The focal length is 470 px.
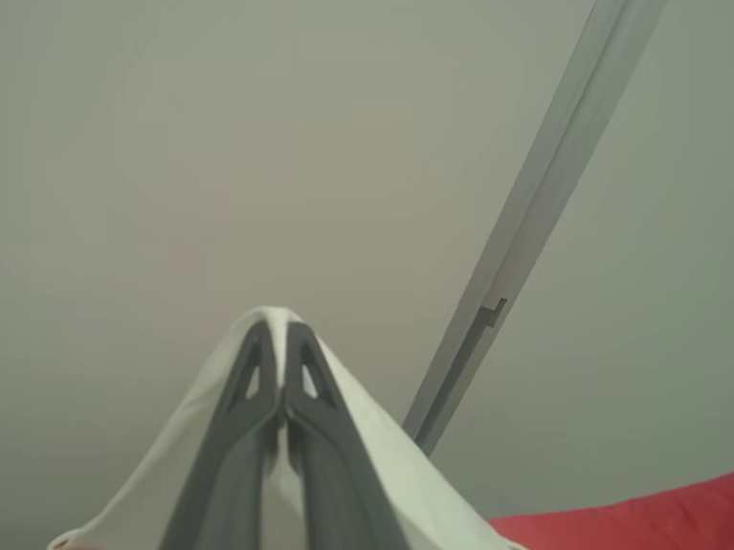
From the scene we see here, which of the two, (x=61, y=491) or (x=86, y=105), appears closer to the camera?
(x=86, y=105)

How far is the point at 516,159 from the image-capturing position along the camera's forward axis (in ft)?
1.537

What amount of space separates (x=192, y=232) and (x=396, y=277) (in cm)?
20.7

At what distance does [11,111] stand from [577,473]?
2.680 ft

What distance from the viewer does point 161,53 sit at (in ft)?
1.074

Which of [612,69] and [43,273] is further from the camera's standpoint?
[612,69]

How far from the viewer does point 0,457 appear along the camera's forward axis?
38.0 centimetres

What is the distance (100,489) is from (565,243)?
551 millimetres

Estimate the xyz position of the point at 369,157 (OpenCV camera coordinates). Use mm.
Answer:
(2, -103, 420)

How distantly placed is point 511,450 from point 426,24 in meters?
0.527

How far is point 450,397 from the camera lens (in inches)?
22.68

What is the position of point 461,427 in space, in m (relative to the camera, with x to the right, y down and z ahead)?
(0.118, 0.192, 0.600)

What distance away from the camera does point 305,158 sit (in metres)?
0.399

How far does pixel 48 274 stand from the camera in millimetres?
347

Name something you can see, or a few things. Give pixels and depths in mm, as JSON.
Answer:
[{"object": "grey metal rail", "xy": [539, 187], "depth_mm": 489}]

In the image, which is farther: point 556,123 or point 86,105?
point 556,123

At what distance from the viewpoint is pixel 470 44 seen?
407 mm

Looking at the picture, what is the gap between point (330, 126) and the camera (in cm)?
39.5
